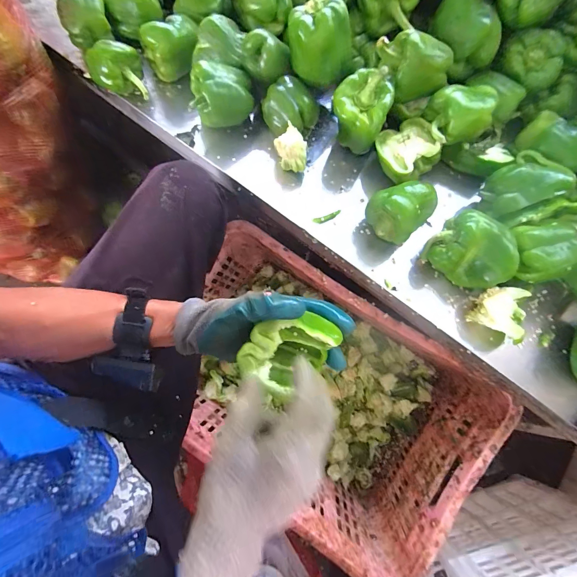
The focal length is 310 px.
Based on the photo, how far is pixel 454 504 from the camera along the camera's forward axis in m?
0.434

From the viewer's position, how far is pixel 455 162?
45.9 centimetres

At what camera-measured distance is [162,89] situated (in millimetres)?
498

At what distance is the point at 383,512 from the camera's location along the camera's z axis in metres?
0.578

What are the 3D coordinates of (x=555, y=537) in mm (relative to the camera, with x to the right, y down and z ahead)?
(413, 384, 479)

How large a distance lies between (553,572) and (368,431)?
31.2 cm

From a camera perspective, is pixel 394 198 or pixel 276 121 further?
pixel 276 121

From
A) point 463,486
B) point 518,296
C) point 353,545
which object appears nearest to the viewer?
point 518,296

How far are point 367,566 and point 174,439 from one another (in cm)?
33.8

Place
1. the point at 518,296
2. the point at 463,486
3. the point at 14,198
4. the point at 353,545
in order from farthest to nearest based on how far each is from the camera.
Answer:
the point at 14,198 → the point at 353,545 → the point at 463,486 → the point at 518,296

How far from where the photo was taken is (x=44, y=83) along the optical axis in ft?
1.659

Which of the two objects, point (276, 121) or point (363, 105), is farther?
point (276, 121)

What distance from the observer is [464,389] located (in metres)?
0.568

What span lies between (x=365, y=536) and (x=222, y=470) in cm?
44.5

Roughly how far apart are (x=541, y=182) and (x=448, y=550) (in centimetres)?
56.5

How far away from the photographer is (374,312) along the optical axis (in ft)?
1.543

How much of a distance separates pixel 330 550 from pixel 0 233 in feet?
2.608

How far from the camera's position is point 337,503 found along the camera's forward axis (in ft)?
1.840

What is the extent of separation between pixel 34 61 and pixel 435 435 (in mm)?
908

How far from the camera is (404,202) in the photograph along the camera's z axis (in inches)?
15.04

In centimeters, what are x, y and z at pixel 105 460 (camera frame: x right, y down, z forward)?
(-18.6, 17.5, 31.6)

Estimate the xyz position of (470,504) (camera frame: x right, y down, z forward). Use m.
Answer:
(0.358, 0.426, 0.611)

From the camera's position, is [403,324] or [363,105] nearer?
[363,105]
